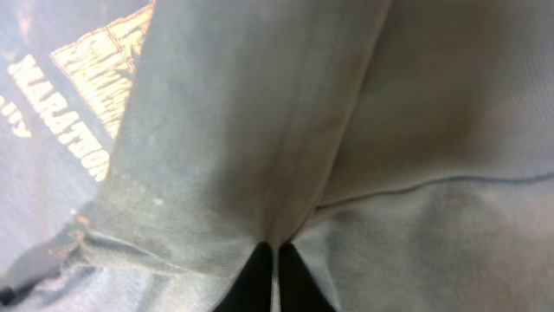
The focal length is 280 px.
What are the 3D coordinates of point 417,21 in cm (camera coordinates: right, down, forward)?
(3.4, -3.2, 6.7)

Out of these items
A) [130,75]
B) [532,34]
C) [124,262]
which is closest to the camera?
[532,34]

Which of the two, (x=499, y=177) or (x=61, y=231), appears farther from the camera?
(x=61, y=231)

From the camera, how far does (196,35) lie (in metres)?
0.080

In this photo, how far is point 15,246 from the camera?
0.146 metres

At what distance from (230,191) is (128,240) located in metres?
0.058

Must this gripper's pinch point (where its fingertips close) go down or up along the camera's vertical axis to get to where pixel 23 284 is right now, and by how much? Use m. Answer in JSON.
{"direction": "down", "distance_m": 0.039}

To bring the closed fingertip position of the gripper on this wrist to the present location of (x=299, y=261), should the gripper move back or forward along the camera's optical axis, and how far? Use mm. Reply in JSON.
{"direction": "back", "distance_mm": 18}

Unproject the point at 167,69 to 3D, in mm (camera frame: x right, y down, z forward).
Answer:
(-33, -26, 86)

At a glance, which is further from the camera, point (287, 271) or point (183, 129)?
point (183, 129)

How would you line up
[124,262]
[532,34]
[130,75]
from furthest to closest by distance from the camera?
[124,262] > [130,75] > [532,34]

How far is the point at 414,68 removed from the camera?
7.2 cm

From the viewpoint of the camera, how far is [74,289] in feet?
0.482

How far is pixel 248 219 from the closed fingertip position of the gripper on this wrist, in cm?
1.6

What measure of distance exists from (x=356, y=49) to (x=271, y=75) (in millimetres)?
24

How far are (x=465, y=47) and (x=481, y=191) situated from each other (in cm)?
4.2

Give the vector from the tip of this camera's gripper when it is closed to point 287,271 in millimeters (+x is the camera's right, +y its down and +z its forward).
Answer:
(4, -5, -24)

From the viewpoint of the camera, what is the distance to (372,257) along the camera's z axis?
0.323 feet

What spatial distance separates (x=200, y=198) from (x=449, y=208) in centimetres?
8.3

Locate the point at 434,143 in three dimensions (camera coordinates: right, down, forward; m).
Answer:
(0.045, -0.003, 0.079)

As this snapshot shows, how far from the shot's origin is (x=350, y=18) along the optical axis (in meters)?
0.070

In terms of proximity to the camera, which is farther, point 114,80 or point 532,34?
point 114,80

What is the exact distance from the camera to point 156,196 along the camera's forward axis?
10.8cm

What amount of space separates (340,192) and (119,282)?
0.118 m

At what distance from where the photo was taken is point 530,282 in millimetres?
89

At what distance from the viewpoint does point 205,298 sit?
12.5 centimetres

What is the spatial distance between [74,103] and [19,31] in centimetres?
2.7
